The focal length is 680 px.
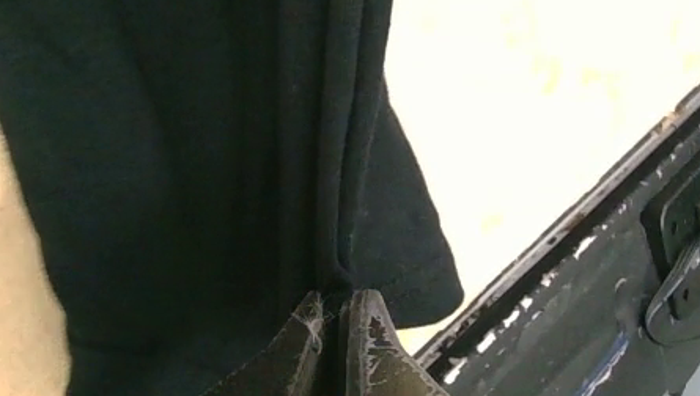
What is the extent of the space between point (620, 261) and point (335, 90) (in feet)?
0.678

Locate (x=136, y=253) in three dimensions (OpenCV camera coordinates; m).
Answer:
(-0.052, 0.014, 0.167)

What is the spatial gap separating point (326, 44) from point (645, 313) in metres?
0.237

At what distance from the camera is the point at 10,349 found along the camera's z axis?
15.7 centimetres

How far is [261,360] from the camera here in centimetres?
10.4

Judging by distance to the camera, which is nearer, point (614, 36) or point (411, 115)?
point (411, 115)

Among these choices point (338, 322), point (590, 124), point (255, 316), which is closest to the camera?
point (338, 322)

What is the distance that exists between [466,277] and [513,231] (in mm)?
30

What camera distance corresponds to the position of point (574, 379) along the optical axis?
0.971 ft

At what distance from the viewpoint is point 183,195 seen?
17.3cm

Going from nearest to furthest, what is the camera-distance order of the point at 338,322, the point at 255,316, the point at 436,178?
the point at 338,322
the point at 255,316
the point at 436,178

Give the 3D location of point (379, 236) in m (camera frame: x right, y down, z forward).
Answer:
(0.009, 0.012, 0.203)

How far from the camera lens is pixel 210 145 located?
173 millimetres

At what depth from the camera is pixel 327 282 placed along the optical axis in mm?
160

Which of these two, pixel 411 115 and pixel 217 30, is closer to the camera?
pixel 217 30

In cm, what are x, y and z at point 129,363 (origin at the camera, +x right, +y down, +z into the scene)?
(-5.4, 4.1, 16.8)

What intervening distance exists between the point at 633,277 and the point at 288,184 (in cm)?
22.0

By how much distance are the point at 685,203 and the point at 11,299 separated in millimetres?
296

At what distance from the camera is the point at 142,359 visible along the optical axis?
17.0 centimetres

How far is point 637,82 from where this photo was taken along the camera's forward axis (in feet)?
1.014

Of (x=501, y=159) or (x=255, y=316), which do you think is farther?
(x=501, y=159)

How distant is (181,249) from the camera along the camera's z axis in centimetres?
17.4

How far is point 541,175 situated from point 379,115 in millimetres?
103
